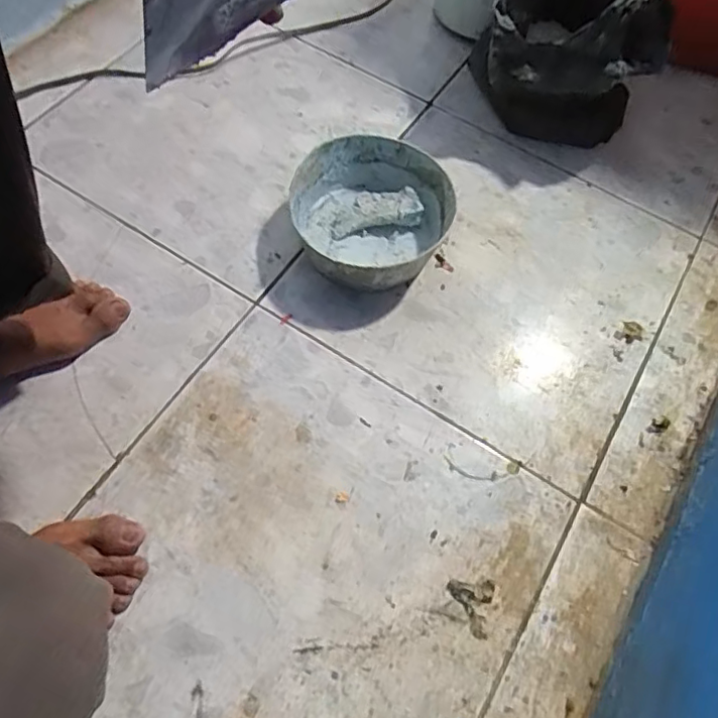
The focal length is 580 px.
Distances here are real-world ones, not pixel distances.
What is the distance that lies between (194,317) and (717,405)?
577 mm

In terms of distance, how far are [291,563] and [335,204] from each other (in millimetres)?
431

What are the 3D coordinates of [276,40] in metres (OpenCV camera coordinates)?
(-0.121, -0.468, 0.848)

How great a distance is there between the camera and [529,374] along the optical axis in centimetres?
63.8

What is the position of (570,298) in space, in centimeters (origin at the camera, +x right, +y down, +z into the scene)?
(25.2, -7.2, 68.8)

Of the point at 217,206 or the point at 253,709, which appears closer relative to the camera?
the point at 253,709

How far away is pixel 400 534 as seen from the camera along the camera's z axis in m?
0.55

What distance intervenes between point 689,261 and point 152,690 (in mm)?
741

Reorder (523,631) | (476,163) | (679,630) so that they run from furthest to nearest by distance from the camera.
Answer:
1. (476,163)
2. (523,631)
3. (679,630)

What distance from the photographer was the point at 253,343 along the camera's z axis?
0.63 metres

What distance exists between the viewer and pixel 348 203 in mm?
720

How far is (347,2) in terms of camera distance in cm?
93.6

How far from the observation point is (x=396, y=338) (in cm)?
64.6

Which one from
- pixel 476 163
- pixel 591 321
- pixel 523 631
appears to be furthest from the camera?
pixel 476 163

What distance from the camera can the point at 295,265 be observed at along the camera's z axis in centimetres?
67.8

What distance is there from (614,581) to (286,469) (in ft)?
1.08

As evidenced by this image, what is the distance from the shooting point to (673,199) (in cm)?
75.8

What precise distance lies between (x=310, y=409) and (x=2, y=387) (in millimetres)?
304

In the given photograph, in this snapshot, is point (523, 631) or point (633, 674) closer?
point (633, 674)

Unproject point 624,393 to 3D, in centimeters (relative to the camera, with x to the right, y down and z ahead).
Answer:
(29.2, 3.8, 63.3)

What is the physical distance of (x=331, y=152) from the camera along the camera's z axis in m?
0.69

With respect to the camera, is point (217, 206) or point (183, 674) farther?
point (217, 206)

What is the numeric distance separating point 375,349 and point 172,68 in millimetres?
381
